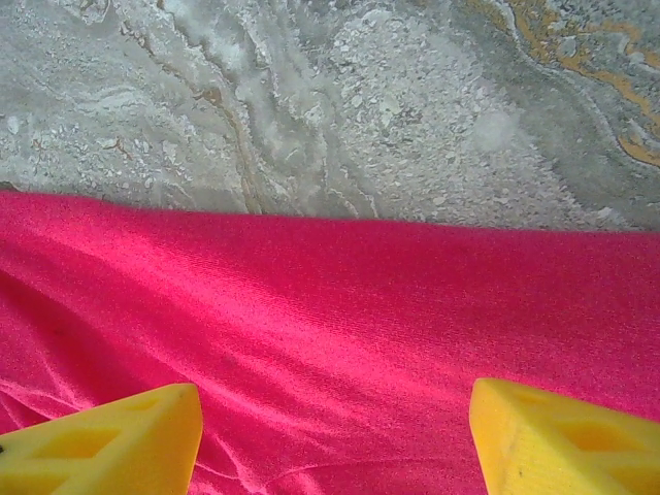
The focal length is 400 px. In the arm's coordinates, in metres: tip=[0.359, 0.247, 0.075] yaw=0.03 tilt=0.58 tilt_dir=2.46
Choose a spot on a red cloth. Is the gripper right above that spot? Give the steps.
Red cloth: at (333, 340)
Going straight down, the gripper lands at: (394, 345)
Offset right in the image ≈ -0.022 m
Offset up in the image ≈ -0.001 m
Image right, in the arm's axes = (cos(yaw), sin(yaw)) = (cos(0.03), sin(0.03)) = (1.000, 0.030)
Image up, in the arm's axes = (-sin(yaw), cos(yaw)) = (-0.030, 1.000)
Move = offset right · image right + offset up · image up = -0.022 · (1.000, 0.030) + (-0.001) · (-0.030, 1.000) = (-0.022, -0.002) m
Goal = tip + move = (0.359, 0.247) + (-0.022, -0.002) = (0.337, 0.245) m
Distance to move = √((-0.022)² + (-0.002)²) = 0.022 m
Lined up (within 0.02 m)? 0.022 ≥ 0.02, so no
